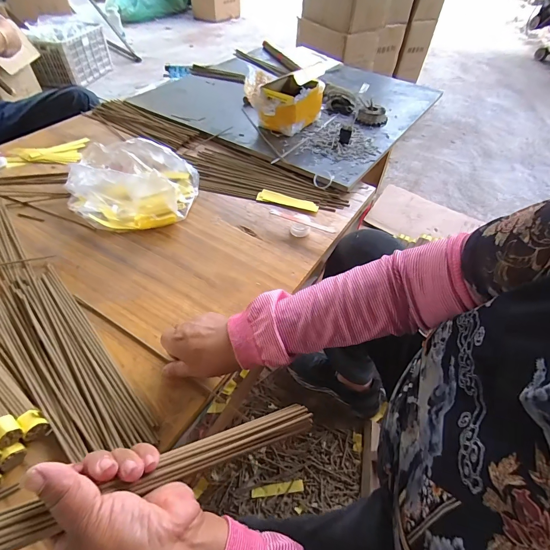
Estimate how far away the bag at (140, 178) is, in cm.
58.7
